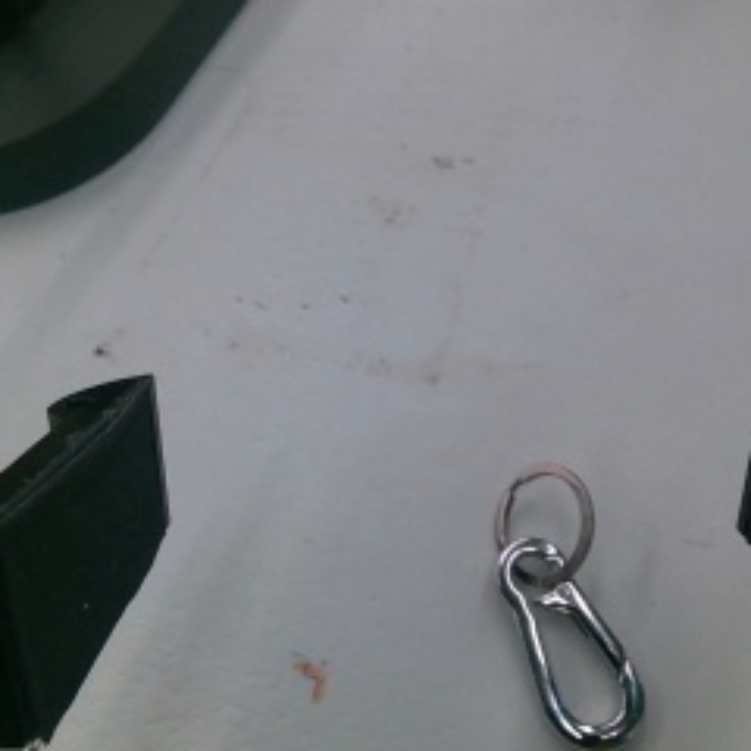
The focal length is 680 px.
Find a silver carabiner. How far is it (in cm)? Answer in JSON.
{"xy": [561, 602], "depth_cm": 16.9}
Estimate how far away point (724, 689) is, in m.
0.154
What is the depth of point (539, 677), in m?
0.160
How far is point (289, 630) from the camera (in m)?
0.177
